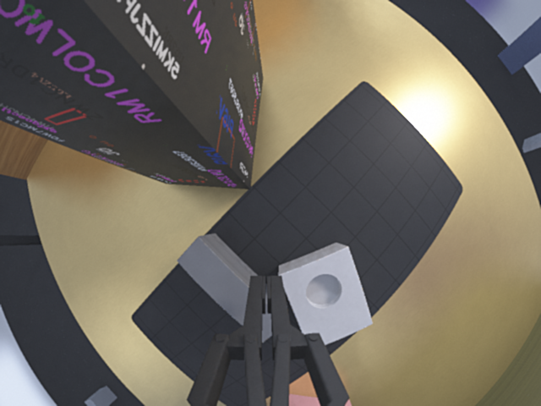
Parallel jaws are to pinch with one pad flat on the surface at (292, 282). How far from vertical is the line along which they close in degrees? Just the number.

0

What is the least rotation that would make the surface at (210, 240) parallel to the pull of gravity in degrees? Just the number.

0

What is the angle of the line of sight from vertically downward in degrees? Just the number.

6

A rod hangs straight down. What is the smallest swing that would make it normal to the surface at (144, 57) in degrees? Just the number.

90

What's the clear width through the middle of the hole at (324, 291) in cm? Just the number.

3.3

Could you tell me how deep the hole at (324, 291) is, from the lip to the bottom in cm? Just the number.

1.0

